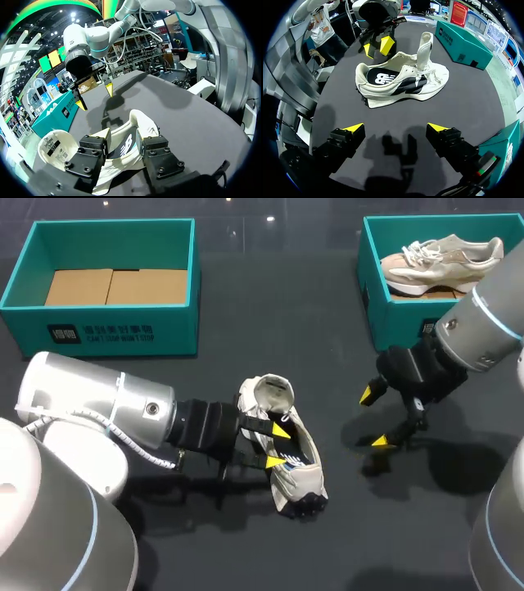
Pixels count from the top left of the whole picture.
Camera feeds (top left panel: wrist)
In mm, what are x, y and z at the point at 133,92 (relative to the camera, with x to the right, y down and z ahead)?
(36, -28, 481)

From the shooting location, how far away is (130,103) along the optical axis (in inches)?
15.87

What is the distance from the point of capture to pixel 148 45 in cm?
223.9

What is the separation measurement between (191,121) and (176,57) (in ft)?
15.080

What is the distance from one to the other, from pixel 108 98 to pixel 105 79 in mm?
312

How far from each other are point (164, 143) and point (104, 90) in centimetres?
66.7

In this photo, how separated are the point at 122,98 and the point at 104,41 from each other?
31.2 centimetres

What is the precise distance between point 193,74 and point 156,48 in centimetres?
139.4

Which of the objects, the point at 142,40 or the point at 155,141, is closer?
the point at 155,141

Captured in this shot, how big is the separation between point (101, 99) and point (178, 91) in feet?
1.484

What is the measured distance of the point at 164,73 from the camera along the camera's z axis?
254.1cm

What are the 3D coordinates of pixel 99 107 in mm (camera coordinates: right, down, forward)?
(-160, 57, 473)

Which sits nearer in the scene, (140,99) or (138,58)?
(140,99)

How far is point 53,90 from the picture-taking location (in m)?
4.002

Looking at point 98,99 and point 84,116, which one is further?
point 98,99

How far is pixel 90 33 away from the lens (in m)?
0.279

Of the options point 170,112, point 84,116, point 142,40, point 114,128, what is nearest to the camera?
point 170,112

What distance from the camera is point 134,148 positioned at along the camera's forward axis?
0.391 feet

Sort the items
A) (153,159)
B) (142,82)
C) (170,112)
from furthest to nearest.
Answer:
(142,82) > (170,112) > (153,159)

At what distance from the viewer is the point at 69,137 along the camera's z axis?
0.368ft

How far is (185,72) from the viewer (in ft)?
6.694

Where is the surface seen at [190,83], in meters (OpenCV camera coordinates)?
(1.170, -0.252, 1.272)

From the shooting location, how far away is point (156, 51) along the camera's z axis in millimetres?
2319
